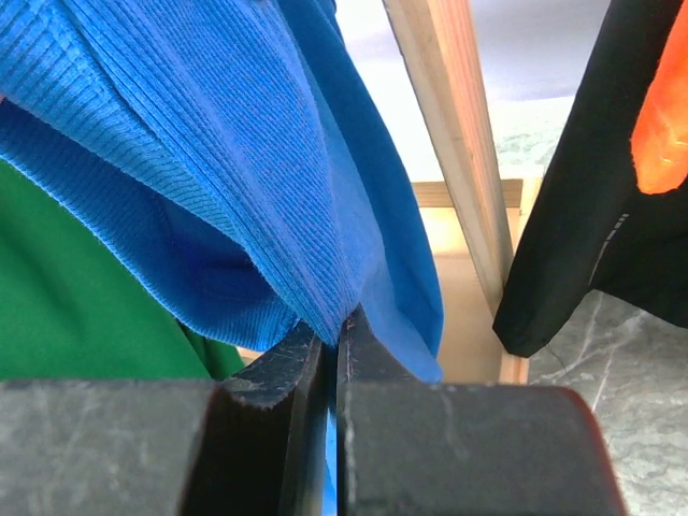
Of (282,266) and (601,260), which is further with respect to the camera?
(601,260)

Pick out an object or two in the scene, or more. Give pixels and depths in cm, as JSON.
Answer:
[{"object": "black garment", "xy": [581, 194], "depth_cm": 22.3}]

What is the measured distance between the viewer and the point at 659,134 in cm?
13.6

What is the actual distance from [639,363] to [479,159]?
239mm

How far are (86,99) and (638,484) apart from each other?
14.99 inches

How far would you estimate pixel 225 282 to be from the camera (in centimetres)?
15.0

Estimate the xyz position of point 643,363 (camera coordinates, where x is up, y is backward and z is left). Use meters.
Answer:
(-0.085, -0.327, -0.227)

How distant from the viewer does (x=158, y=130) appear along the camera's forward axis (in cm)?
8.2

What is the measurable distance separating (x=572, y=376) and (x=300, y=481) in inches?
13.36

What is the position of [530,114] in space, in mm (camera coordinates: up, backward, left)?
(164, -489, -207)

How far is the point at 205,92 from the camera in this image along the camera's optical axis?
3.55 inches

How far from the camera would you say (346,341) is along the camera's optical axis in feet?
0.331

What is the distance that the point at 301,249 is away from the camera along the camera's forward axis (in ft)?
0.342

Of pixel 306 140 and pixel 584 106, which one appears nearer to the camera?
pixel 306 140

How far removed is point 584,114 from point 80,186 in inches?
8.34

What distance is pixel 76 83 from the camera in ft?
0.259

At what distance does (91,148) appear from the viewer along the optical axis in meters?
0.089

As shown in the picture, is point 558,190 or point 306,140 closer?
point 306,140
